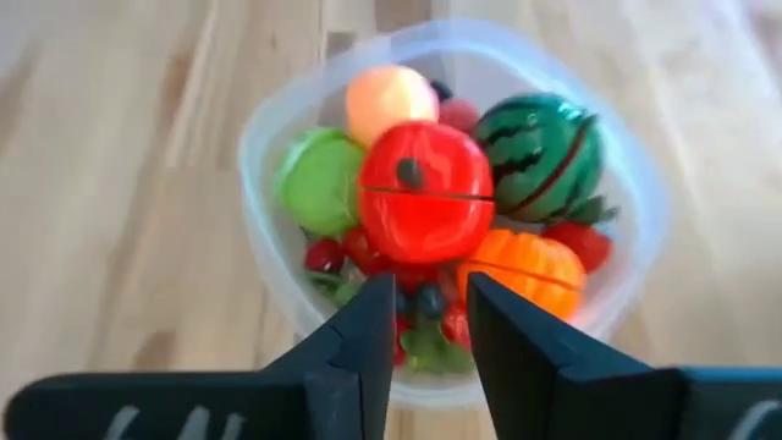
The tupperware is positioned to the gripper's right.
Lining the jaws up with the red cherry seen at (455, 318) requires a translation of 1 centimeter to the right and 3 centimeters down.
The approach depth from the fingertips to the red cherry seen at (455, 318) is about 4 centimeters.
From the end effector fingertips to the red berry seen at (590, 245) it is 8 centimeters.
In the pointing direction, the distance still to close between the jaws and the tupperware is 14 centimeters.
